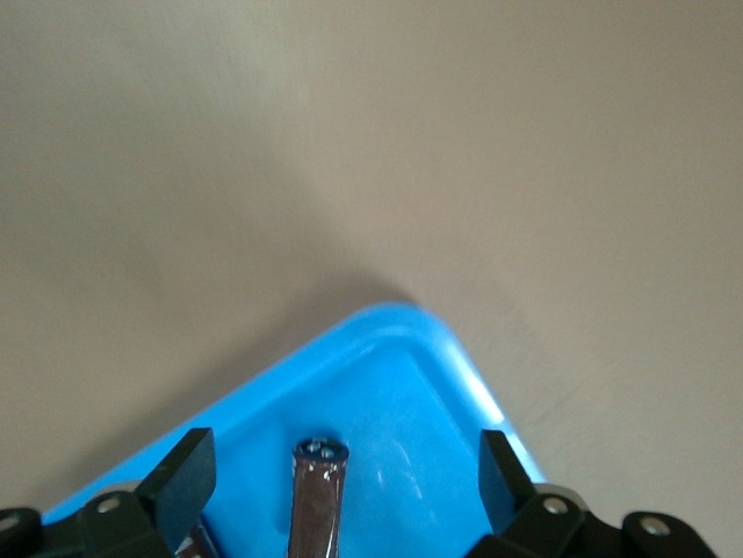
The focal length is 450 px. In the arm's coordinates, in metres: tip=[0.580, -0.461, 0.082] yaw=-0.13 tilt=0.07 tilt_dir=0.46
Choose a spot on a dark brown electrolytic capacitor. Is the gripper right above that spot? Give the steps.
Dark brown electrolytic capacitor: pixel (320, 458)
Where the gripper would land: (348, 396)
Error right in the image ≈ -0.013 m
Error up in the image ≈ -0.023 m
Image right, in the arm's axes = (cos(yaw), sin(yaw)) = (cos(-0.13), sin(-0.13)) = (0.992, -0.130)
Image up, in the arm's axes = (-sin(yaw), cos(yaw)) = (0.130, 0.992)
Move = error right × image right + error up × image up = -0.013 × (0.992, -0.130) + (-0.023) × (0.130, 0.992) = (-0.016, -0.021) m
Goal = tip + move = (0.580, -0.461) + (-0.016, -0.021) = (0.564, -0.482) m
Distance to move = √((-0.016)² + (-0.021)²) = 0.026 m
Lined up (within 0.02 m)? 0.026 ≥ 0.02, so no
